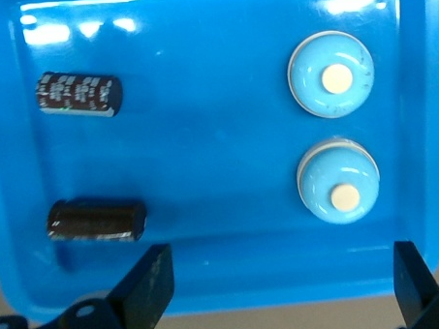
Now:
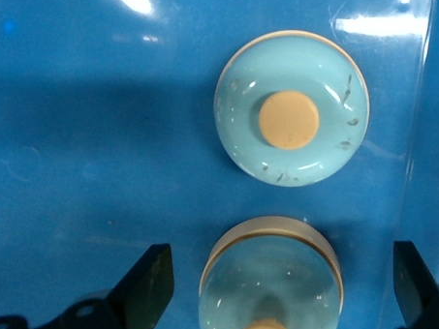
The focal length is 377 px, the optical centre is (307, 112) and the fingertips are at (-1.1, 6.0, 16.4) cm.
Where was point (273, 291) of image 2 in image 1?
[341, 174]
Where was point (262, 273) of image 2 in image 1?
[334, 166]
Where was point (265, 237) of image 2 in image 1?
[329, 150]
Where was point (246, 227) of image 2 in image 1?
[317, 147]
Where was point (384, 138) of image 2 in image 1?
[384, 80]
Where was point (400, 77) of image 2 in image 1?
[387, 45]
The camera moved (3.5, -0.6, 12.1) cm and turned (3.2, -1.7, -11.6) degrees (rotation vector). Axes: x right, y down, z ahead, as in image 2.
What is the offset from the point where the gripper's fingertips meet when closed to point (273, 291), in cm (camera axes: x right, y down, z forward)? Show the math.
In image 1: (341, 174)
Lens distortion: small
Corrected for the turn = (341, 174) rotated by (-3.2, 1.7, 11.6) degrees = (337, 203)
Parallax in y = 203 - 291 = -88 px
Pixels from centre = 203 - 112 = 91 px
Depth = (focal length · move down - pixels from centre · move ahead) / parallax = (377 · (-0.6) - 91 · 12.1) / (-88) = (-226.2 - 1101.1) / (-88) = -1327.3 / (-88) = 15.1 cm
Right of the camera = (x - centre x) · depth / focal length = (273 - 307) · 15.1 / 377 = -1.4 cm
Down from the camera = (y - centre y) · depth / focal length = (291 - 112) · 15.1 / 377 = 7.2 cm
Offset = (right, down, depth) - fingertips = (-1.4, 7.2, 15.1) - (-1.1, 6.0, 16.4) = (-0.3, 1.2, -1.3) cm
Between the fingers? maybe
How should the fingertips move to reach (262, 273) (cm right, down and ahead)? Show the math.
In image 1: (334, 166)
Lens distortion: small
Corrected for the turn = (334, 166) rotated by (-3.2, 1.7, 11.6) degrees = (332, 193)
Parallax in y = 193 - 273 = -80 px
Pixels from centre = 193 - 112 = 81 px
Depth = (focal length · move down - pixels from centre · move ahead) / parallax = (377 · (-0.6) - 81 · 12.1) / (-80) = (-226.2 - 980.1) / (-80) = -1206.3 / (-80) = 15.1 cm
Right of the camera = (x - centre x) · depth / focal length = (262 - 307) · 15.1 / 377 = -1.8 cm
Down from the camera = (y - centre y) · depth / focal length = (273 - 112) · 15.1 / 377 = 6.4 cm
Offset = (right, down, depth) - fingertips = (-1.8, 6.4, 15.1) - (-1.1, 6.0, 16.4) = (-0.7, 0.4, -1.3) cm
Between the fingers? yes
